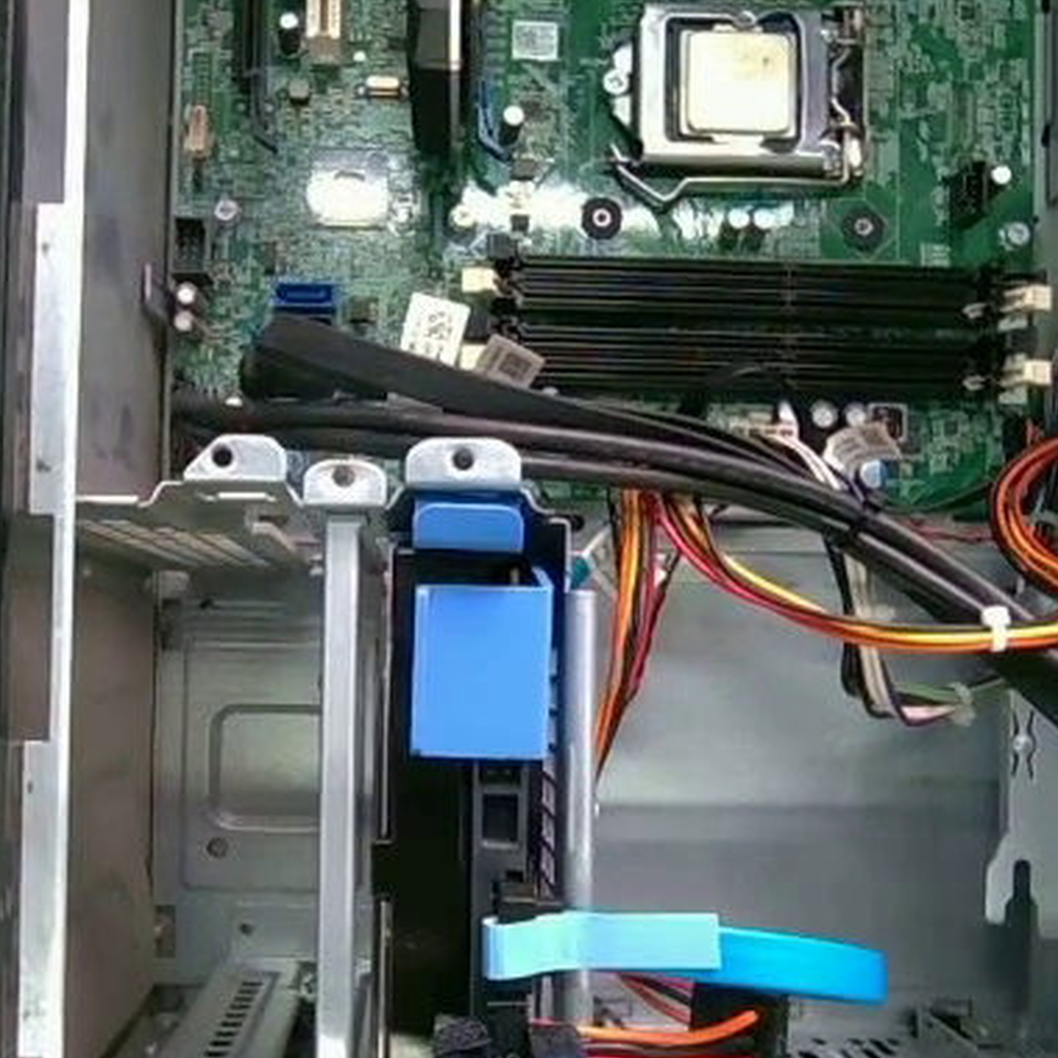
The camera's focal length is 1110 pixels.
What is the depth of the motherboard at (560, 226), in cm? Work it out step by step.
True size: about 24.2 cm
Edge pixels: (174, 226), (1034, 226)
Apparent size = 1034 - 174 = 860 px
Distance = focal length * true size / apparent size = 1110 * 24.2 / 860 = 31.2 cm
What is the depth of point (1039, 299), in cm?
29.2
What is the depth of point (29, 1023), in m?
0.15
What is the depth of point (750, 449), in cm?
25.5
